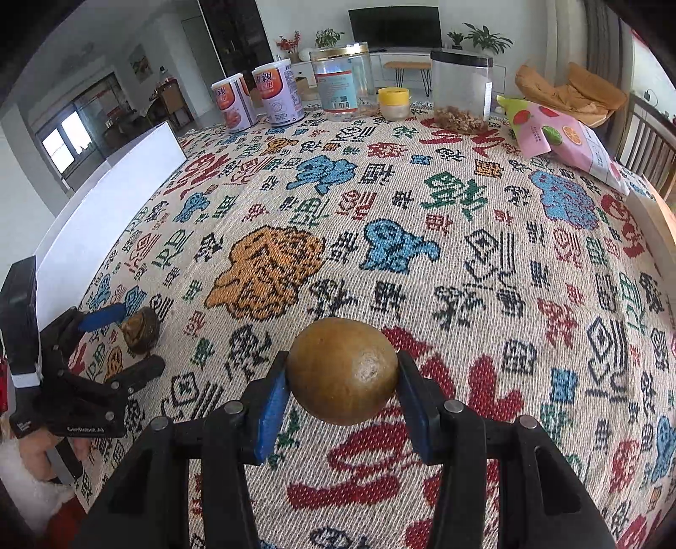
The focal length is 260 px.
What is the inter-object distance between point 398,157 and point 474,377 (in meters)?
0.23

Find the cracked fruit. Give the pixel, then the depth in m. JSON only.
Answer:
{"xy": [142, 323], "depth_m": 0.162}

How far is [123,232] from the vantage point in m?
0.31

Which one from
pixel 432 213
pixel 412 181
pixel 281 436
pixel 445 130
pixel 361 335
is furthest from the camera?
pixel 445 130

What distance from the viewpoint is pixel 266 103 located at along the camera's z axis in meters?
0.34

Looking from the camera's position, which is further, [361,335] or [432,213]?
[432,213]

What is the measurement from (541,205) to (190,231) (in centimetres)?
36.7

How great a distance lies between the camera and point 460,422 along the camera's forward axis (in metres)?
0.07

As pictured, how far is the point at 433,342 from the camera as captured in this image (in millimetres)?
142

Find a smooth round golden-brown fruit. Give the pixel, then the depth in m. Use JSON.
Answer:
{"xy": [342, 380], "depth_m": 0.091}

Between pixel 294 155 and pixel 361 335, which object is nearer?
pixel 361 335

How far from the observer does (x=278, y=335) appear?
0.16m

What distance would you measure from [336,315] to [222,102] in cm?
47.3

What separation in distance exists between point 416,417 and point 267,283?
14.6 cm

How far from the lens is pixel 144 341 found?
0.530 feet

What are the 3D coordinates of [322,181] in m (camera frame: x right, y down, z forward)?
(-0.020, -0.112, 0.251)

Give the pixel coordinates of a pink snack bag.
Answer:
(562, 139)

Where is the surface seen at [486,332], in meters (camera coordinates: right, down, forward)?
(0.086, 0.025, 0.137)

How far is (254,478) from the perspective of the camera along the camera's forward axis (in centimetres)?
11.4

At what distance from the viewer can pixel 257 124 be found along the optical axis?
422 mm
